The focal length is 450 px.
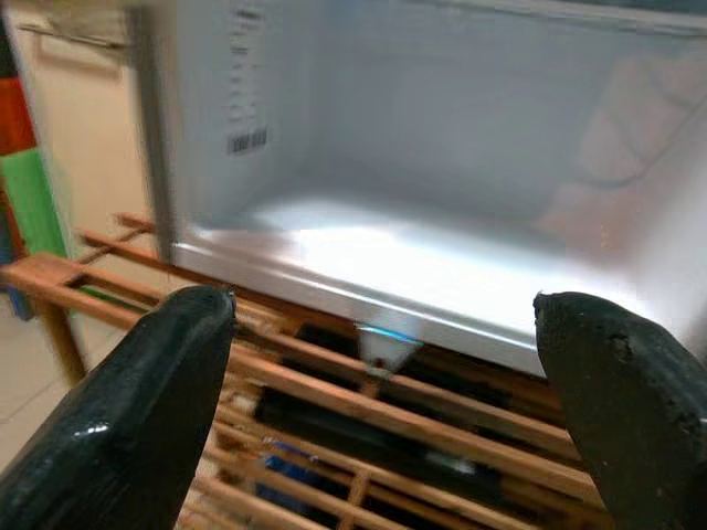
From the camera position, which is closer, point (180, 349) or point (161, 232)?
point (180, 349)

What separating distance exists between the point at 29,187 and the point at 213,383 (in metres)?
1.13

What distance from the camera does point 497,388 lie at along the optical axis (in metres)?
0.33

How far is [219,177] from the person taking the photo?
37.6 cm

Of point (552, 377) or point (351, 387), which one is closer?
point (552, 377)

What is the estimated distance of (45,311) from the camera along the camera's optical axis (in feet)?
1.23

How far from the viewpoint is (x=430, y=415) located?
303 millimetres

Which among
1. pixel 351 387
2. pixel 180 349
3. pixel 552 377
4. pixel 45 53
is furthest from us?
pixel 45 53

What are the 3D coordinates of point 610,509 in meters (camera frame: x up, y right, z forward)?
(-0.043, 0.044, 0.076)

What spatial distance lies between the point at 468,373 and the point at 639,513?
0.891 ft

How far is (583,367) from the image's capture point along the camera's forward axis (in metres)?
0.08

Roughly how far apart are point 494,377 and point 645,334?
27.4cm

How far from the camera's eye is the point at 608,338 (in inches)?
2.95

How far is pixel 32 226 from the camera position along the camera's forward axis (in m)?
1.01

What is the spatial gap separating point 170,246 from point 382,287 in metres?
0.18

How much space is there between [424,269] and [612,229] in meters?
0.19

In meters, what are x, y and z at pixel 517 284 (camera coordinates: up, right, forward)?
(-0.022, 0.132, 0.357)

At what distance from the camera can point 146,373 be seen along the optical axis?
0.06 m

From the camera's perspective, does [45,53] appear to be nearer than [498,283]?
No

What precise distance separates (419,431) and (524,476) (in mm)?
66

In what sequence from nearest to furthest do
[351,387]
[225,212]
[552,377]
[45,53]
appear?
1. [552,377]
2. [351,387]
3. [225,212]
4. [45,53]

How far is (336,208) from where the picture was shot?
437 mm

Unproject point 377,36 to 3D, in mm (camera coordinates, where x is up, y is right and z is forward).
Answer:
(212, 25, 432)
